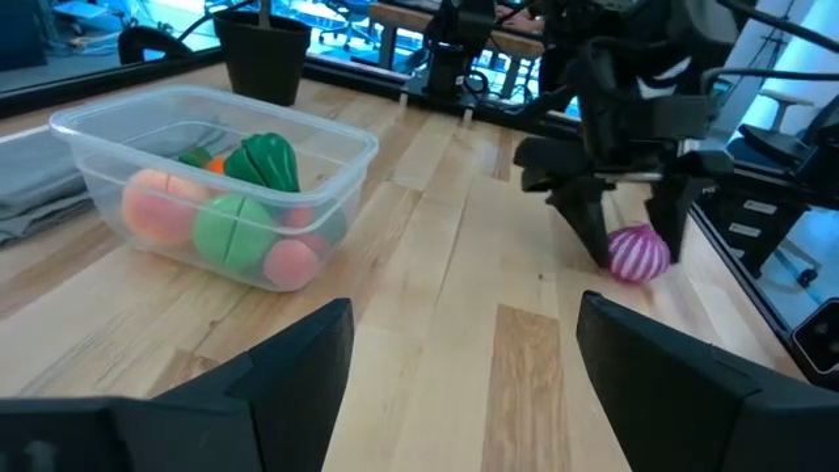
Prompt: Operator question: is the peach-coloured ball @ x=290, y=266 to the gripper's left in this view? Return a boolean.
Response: true

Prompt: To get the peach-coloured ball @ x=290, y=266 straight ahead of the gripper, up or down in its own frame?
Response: down

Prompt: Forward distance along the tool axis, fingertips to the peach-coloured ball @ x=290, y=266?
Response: 0.144 metres

